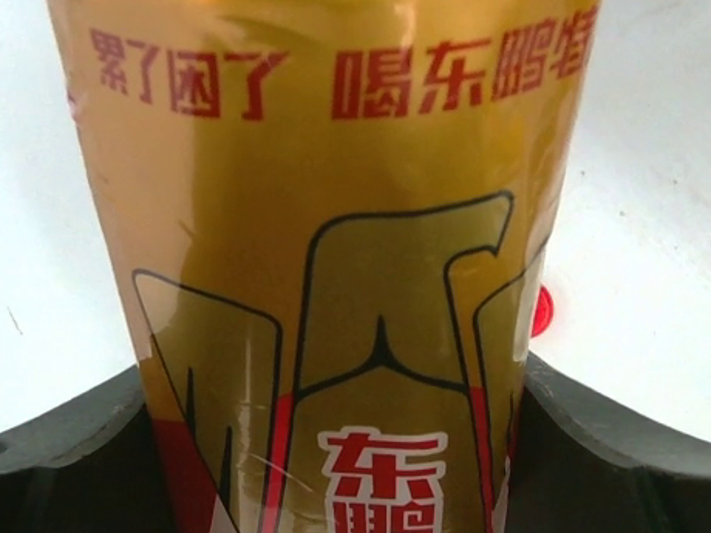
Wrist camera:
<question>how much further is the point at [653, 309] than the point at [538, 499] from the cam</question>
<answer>7.6 in.</answer>
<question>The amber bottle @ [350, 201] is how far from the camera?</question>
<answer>2.5 in.</answer>
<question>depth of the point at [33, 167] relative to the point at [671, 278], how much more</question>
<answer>5.1 in.</answer>
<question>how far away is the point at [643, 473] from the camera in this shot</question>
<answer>2.5 in.</answer>
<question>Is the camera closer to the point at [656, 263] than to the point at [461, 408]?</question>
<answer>No.</answer>
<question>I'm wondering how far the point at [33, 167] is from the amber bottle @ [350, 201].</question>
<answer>16.8 in.</answer>
